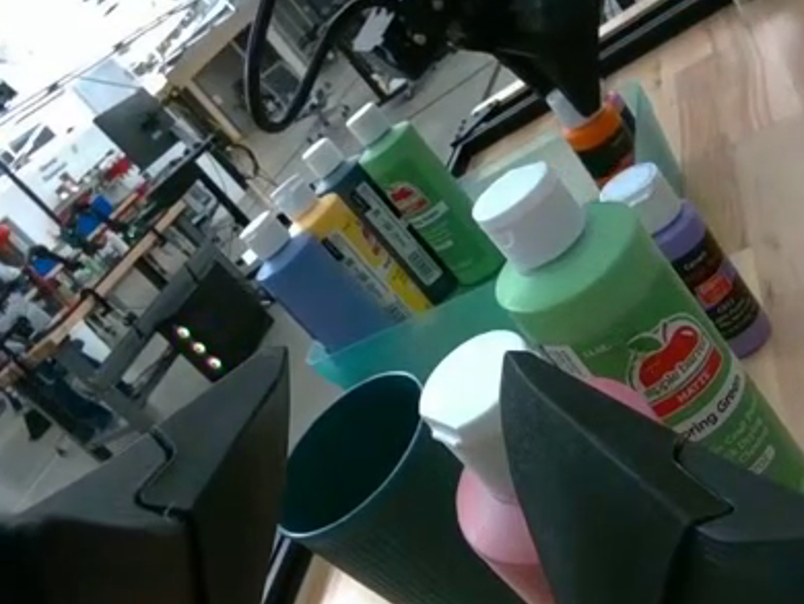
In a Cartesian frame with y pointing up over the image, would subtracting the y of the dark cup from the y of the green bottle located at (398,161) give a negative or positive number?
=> positive
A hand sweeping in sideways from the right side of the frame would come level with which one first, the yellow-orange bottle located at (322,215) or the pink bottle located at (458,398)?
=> the pink bottle
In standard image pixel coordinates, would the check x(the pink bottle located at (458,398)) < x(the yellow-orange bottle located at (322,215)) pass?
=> no
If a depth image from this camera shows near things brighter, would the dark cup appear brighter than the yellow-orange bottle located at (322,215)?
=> yes
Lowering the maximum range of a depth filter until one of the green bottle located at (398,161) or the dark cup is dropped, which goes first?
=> the green bottle
